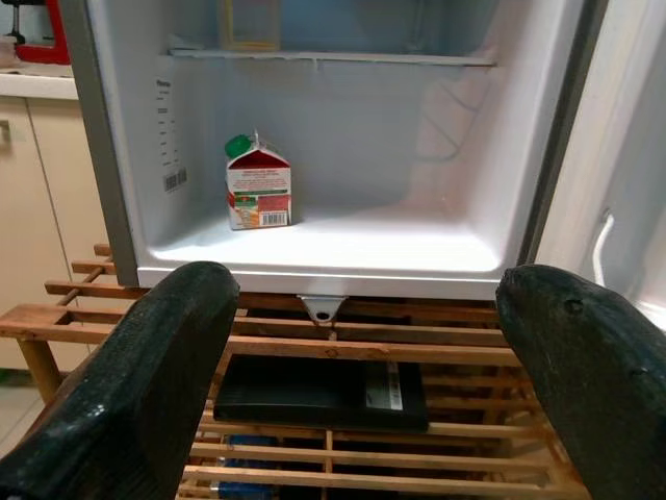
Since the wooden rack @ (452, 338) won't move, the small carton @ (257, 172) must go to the right in the image to meet it.
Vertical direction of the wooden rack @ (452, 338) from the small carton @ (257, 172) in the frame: down
